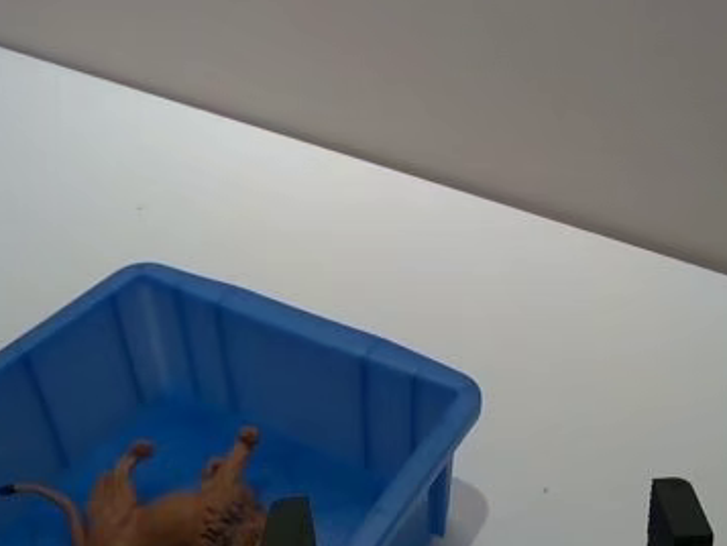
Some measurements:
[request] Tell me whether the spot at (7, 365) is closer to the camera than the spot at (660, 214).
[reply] yes
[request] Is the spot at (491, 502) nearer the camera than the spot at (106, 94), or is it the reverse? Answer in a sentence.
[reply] It looks like the spot at (491, 502) is nearer.
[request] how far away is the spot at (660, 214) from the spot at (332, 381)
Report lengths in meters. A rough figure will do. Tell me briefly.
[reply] Roughly 0.28 m.
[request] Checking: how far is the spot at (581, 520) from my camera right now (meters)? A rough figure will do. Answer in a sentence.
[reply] It's about 0.34 m away.
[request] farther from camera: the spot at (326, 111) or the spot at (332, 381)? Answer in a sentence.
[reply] The spot at (326, 111) is the more distant one.
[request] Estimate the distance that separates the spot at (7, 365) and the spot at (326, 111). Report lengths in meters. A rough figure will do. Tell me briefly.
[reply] Around 0.36 m.
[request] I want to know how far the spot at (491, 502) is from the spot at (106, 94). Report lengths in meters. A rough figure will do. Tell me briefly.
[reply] About 0.53 m.
